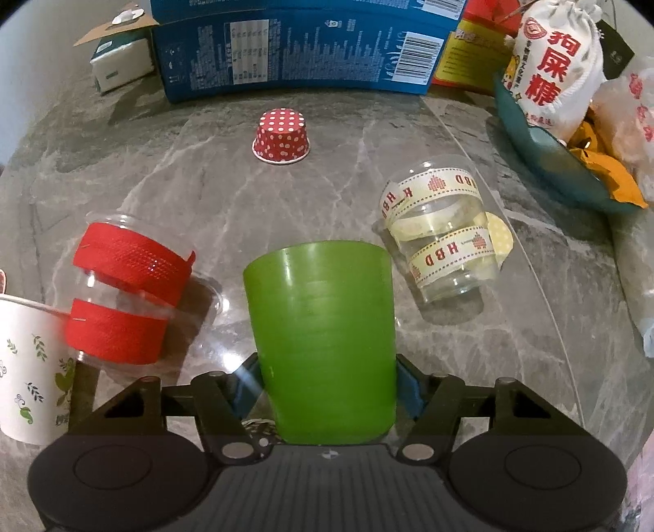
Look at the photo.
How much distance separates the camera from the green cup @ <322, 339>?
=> approximately 10.8 centimeters
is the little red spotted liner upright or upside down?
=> upside down
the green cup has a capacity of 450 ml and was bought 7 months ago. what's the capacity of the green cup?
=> the green cup holds 450 ml.
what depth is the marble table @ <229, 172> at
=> approximately 22.0 centimeters
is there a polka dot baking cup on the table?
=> yes, a red and white one
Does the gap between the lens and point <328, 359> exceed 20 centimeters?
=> no
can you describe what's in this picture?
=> a gripper reaches over a grey marbled surface holding cups, two clear containers with red or cream bands, a small dotted cupcake liner, and some boxes and bags at the back.
